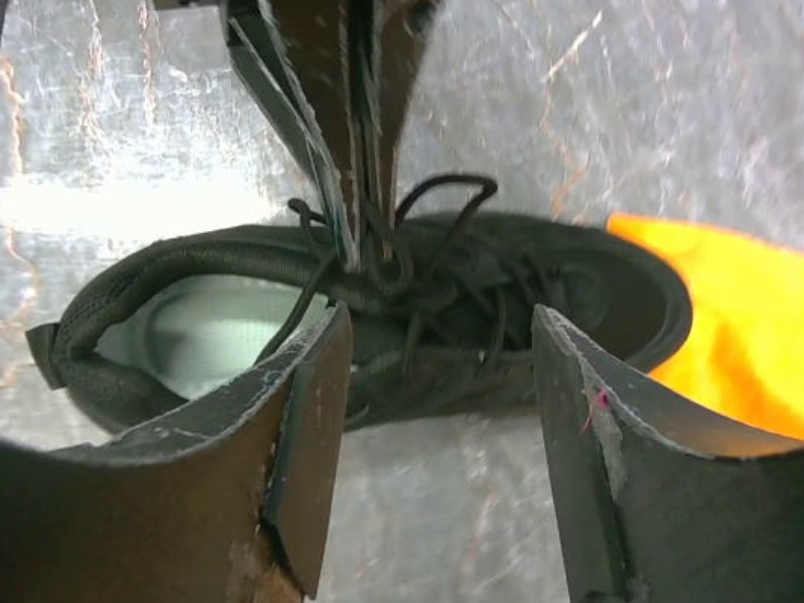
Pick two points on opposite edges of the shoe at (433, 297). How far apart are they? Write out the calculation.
Actual size ≈ 25.7 cm
Edge pixels: (30, 349), (669, 267)
Apparent size = √((669 - 30)² + (349 - 267)²) = 644 px
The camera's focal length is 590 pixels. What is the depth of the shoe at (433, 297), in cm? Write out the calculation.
Depth = focal length × actual size / apparent size = 590 × 25.7 / 644 = 23.5 cm
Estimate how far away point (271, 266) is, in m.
0.21
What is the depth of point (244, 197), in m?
0.30
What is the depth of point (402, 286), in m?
0.20
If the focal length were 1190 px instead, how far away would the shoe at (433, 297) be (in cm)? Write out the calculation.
Depth = focal length × actual size / apparent size = 1190 × 25.7 / 644 = 47.5 cm
